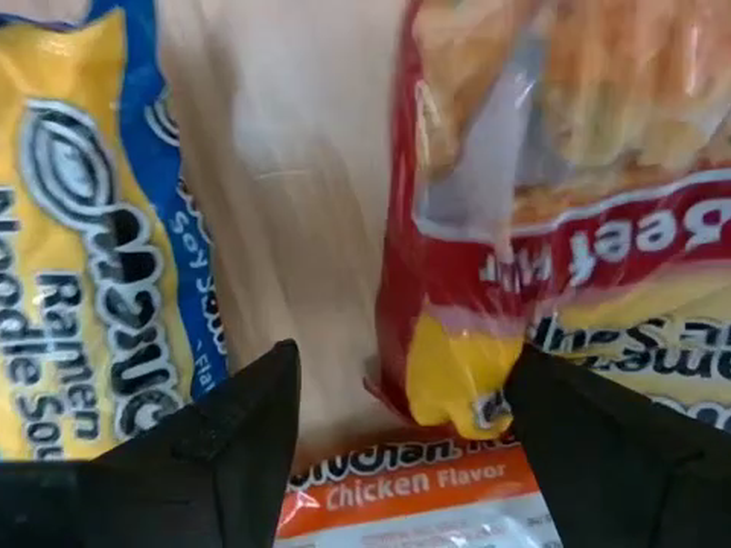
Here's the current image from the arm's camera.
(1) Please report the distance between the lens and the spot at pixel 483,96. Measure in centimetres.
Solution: Somewhere near 8.3 centimetres.
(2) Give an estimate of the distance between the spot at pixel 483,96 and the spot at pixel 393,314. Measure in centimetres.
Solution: About 4.6 centimetres, straight-line.
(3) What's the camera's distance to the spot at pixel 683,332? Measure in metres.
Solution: The depth is 0.093 metres.
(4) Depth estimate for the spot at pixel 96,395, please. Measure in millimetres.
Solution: I'd say 92 millimetres.
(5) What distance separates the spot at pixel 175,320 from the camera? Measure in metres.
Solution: The spot at pixel 175,320 sits about 0.092 metres away.
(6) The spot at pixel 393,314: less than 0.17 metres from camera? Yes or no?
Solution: Yes
